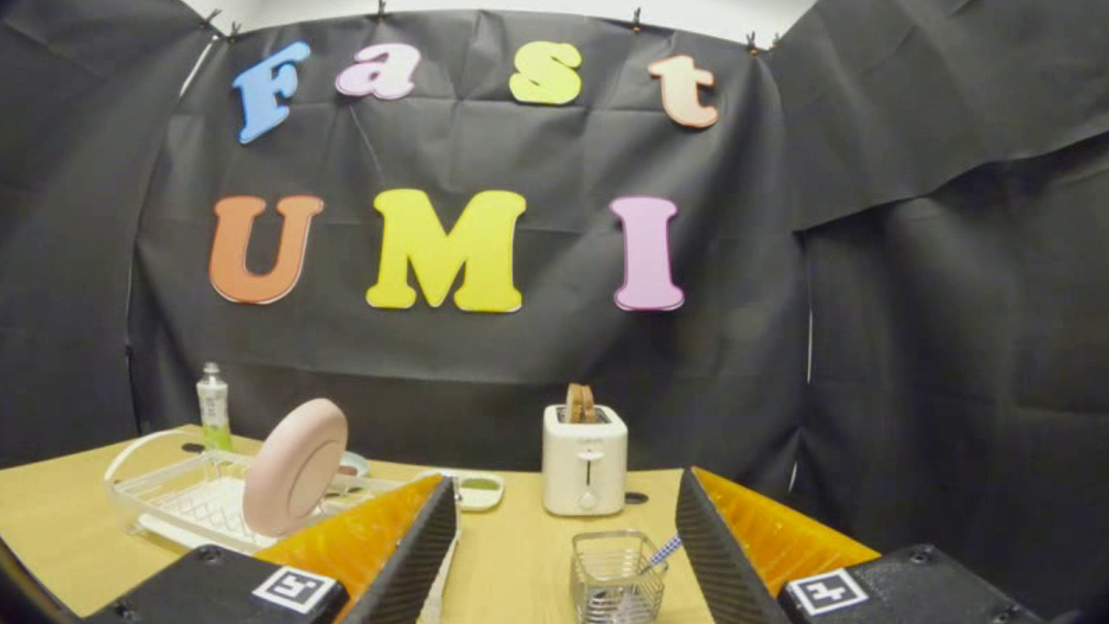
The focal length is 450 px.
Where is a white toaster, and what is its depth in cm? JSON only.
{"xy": [585, 458], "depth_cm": 61.4}
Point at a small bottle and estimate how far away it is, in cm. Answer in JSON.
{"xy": [211, 407], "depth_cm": 57.7}
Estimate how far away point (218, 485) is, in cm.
46.4
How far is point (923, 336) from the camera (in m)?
0.661
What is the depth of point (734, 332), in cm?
105.5
